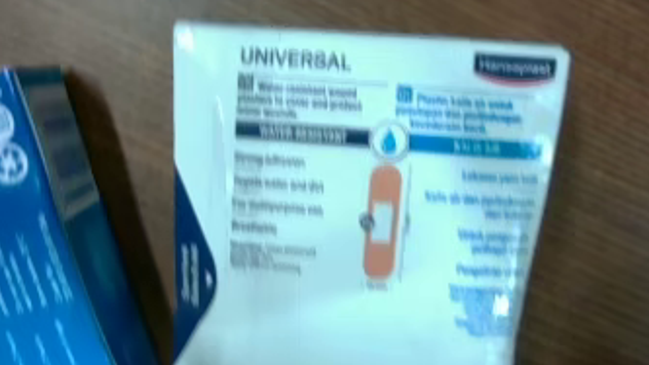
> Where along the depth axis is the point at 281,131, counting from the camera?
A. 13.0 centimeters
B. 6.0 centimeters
A
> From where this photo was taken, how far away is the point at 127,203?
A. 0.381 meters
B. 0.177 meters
B
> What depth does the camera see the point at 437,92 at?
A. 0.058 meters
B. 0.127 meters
B
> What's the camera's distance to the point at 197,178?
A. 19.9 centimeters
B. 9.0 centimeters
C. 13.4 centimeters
C
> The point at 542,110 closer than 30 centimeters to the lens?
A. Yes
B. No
A
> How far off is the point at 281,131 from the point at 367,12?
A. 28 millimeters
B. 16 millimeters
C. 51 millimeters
C
